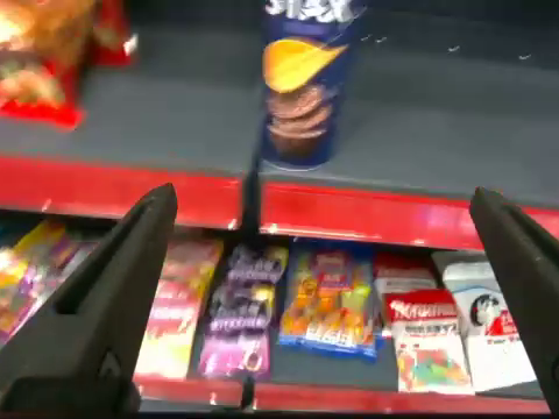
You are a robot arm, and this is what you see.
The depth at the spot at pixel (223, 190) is 30.0 cm.
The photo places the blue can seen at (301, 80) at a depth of 25.5 cm.
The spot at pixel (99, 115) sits 34.5 cm from the camera.
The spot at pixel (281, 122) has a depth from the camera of 27.9 cm.
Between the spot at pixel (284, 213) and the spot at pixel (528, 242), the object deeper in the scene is the spot at pixel (284, 213).
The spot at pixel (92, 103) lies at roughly 36.1 cm from the camera.
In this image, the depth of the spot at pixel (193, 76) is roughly 41.0 cm.
